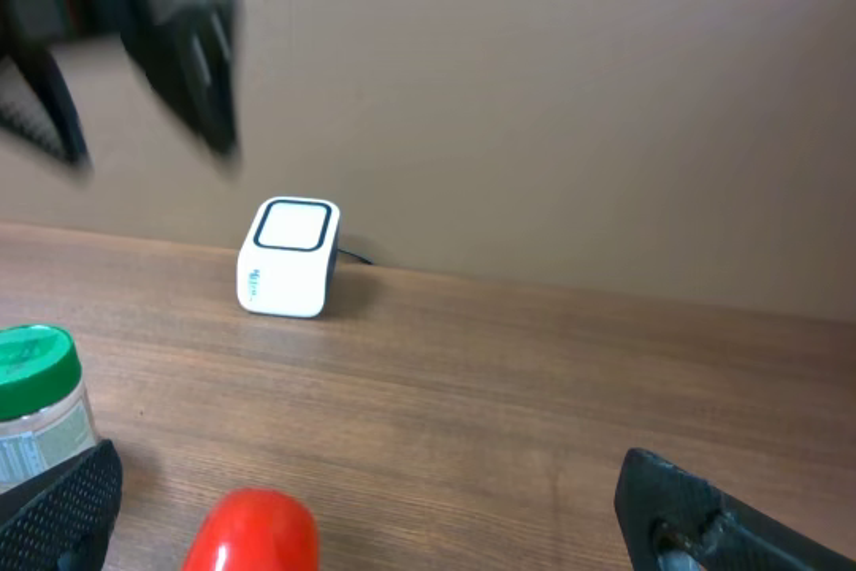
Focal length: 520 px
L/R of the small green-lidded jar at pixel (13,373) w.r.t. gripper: Left.
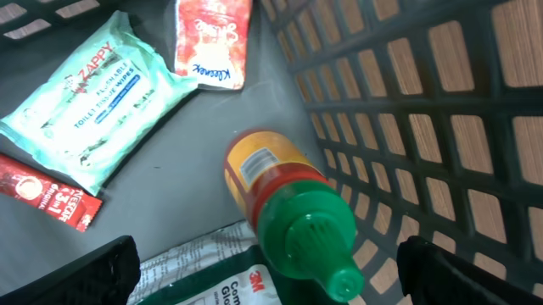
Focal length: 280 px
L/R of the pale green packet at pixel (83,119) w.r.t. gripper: Left.
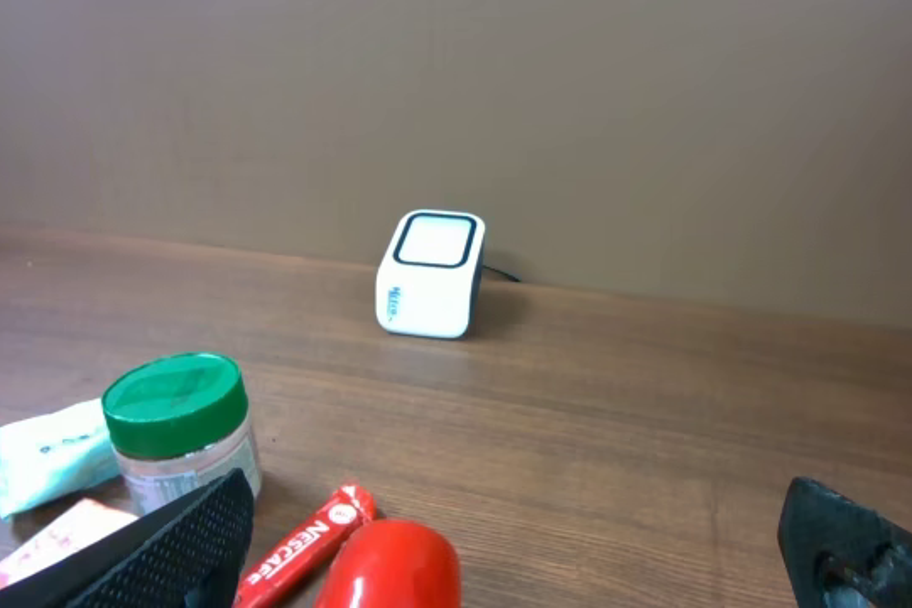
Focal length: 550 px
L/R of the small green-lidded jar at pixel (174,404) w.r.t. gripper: Left.
